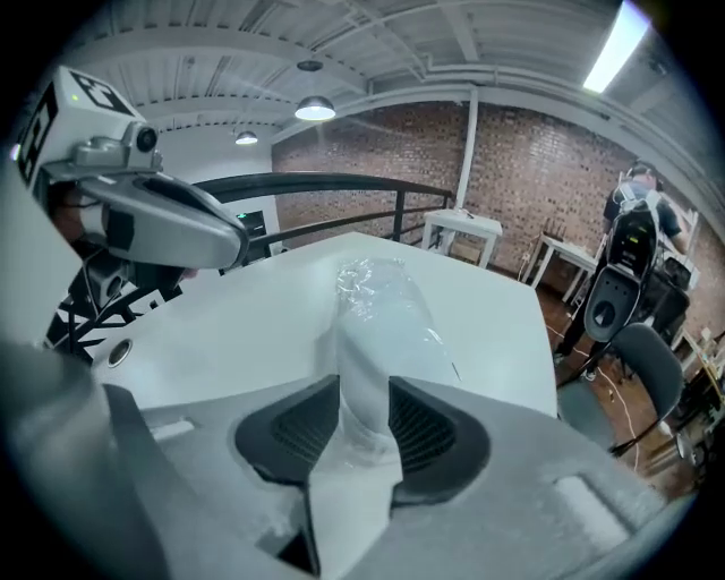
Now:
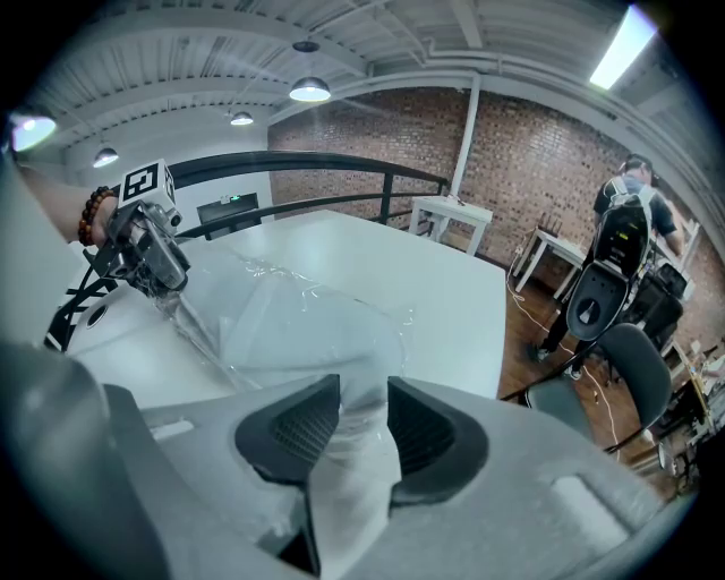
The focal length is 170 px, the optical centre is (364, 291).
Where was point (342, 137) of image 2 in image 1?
[346, 154]
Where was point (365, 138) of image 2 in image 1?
[368, 155]
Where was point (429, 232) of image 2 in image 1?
[437, 245]
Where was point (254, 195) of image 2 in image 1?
[261, 214]
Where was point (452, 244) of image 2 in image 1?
[461, 255]
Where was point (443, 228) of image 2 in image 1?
[450, 240]
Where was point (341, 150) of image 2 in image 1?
[345, 167]
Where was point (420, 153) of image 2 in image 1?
[424, 167]
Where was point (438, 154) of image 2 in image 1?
[442, 167]
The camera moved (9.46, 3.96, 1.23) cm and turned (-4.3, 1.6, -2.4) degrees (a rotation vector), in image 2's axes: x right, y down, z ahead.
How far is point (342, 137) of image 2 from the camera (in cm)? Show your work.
In image 1: (346, 154)
Lens distortion: too large to triangulate
Depth ≈ 247.4 cm
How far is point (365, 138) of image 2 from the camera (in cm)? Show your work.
In image 1: (368, 155)
Lens distortion: too large to triangulate
Depth ≈ 229.8 cm
